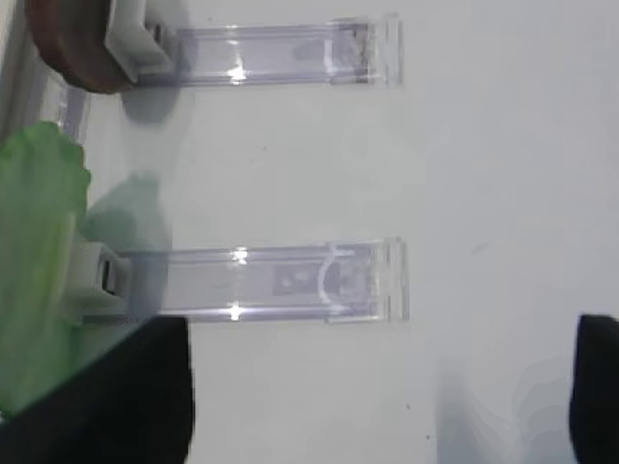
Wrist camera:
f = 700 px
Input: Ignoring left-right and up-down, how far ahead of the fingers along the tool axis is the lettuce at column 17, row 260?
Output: 129 mm
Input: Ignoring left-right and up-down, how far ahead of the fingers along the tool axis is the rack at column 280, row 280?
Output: 191 mm
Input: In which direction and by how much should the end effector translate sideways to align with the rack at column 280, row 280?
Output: left by 47 mm
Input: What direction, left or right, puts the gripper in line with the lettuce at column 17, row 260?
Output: left
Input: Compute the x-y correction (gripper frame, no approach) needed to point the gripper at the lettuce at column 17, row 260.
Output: left by 131 mm and down by 41 mm
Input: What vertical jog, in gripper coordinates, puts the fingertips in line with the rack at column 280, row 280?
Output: down by 81 mm
